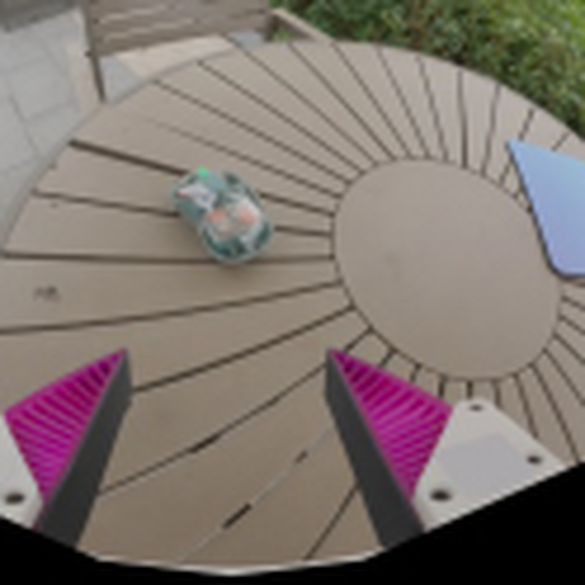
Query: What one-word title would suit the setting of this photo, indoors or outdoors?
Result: Outdoors
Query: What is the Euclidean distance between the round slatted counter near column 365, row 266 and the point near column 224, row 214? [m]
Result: approx. 0.121 m
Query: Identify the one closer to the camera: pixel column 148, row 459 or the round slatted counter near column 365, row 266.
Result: pixel column 148, row 459
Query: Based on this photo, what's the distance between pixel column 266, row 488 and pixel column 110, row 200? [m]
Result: approx. 0.263 m
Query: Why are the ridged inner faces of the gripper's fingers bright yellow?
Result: The ridged inner faces are actually magenta, not yellow.
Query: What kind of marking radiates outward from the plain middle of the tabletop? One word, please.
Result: Lines
